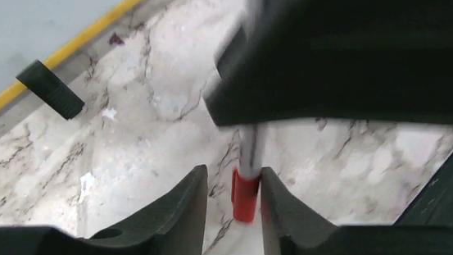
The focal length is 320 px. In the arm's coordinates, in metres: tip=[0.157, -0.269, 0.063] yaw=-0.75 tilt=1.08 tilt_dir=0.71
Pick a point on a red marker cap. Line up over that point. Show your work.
Red marker cap: at (246, 188)
Spot straight below the gripper: (220, 179)
Offset right in the picture ≈ 0.005 m
Offset up in the picture ≈ -0.007 m
Picture right, in the arm's axes = (cos(yaw), sin(yaw)) = (cos(-0.75), sin(-0.75)) = (0.732, -0.682)
Picture up, in the arm's axes = (-sin(yaw), cos(yaw)) = (0.682, 0.732)
Move = offset right × picture right + offset up × picture up = 0.005 × (0.732, -0.682) + (-0.007) × (0.682, 0.732) = (-0.001, -0.009) m
Goal = tip + move = (0.157, -0.269) + (-0.001, -0.009) = (0.156, -0.278) m
Length of the move = √((-0.001)² + (-0.009)²) = 0.009 m
Lined up before moving (within 0.02 m)? 0.009 < 0.02, so yes
